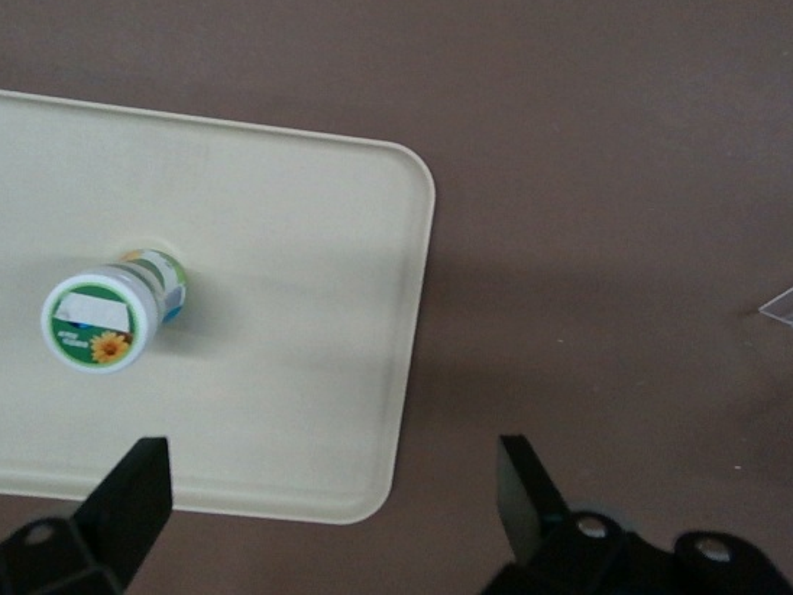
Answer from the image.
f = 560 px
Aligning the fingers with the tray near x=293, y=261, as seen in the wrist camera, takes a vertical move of 1.7 cm up.
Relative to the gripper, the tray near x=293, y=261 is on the left.
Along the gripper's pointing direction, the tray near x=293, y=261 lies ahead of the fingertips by 22.0 cm.
